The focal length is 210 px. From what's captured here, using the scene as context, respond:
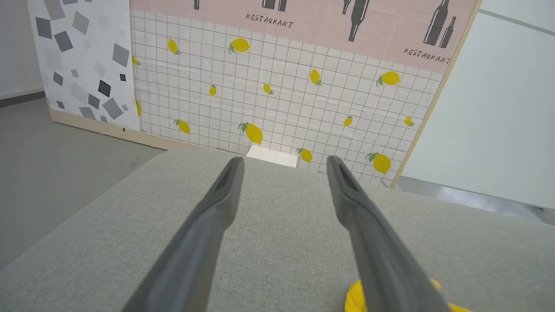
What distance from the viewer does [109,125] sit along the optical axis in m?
1.051

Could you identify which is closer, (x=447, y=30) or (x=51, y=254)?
(x=51, y=254)

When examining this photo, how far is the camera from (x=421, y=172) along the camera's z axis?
42.86 inches

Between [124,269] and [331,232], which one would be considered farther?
[331,232]

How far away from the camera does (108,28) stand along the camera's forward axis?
831 millimetres

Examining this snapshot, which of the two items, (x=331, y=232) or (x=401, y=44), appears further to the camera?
(x=401, y=44)

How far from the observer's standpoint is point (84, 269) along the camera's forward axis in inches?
8.35

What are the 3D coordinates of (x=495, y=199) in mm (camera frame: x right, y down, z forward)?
(1206, 280, 1114)

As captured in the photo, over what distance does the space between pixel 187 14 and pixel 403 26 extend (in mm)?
778

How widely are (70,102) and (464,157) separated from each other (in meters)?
1.995

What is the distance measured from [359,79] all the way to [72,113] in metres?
1.397

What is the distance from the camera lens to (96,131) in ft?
3.599

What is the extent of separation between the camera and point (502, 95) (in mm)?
882

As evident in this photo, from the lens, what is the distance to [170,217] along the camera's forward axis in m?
0.290

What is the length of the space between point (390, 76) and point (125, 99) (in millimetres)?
1151

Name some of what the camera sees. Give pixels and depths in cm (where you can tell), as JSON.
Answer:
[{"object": "tiled lemon-print wall panel", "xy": [277, 95], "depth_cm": 87.5}, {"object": "garment", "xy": [357, 299]}]

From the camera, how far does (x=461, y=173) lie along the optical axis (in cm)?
106.4

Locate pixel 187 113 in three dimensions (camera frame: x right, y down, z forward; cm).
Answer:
(-41.0, -16.5, 96.7)
